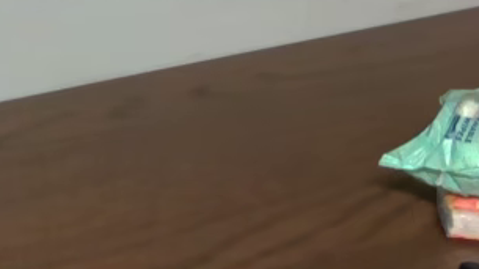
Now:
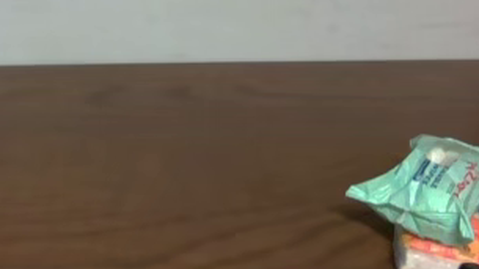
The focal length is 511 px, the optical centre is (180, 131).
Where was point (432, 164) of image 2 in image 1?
[463, 118]
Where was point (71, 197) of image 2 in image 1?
[108, 213]
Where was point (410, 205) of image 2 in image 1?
[447, 164]
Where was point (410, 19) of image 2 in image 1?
out of view
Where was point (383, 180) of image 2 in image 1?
[416, 143]
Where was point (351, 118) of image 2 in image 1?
[377, 86]
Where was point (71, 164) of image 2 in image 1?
[103, 180]
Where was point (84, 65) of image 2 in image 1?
[103, 81]
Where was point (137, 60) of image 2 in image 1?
[154, 67]
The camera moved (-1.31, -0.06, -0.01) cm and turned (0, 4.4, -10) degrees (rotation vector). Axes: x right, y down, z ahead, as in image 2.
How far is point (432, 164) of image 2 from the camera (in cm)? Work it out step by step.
In image 1: (463, 118)
Lens distortion: small
With the camera's turn undone = (463, 118) rotated by (0, -4.4, 10) degrees = (412, 163)
Disparity in x = 412 - 432 = -20 px
Pixels from centre = 412 - 180 = 232 px
Depth = (focal length * move right - pixels from centre * move ahead) / disparity = (511 * (-1.31) - 232 * (-0.01)) / (-20) = (-669.41 - (-2.32)) / (-20) = -667.09 / (-20) = 33.4 cm
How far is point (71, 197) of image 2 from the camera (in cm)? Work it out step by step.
In image 1: (108, 213)
Lens distortion: small
With the camera's turn undone = (108, 213) rotated by (0, -4.4, 10) degrees = (54, 197)
Disparity in x = 54 - 71 = -17 px
Pixels from centre = 54 - 180 = -126 px
Depth = (focal length * move right - pixels from centre * move ahead) / disparity = (511 * (-1.31) - (-126) * (-0.01)) / (-17) = (-669.41 - 1.26) / (-17) = -670.67 / (-17) = 39.5 cm
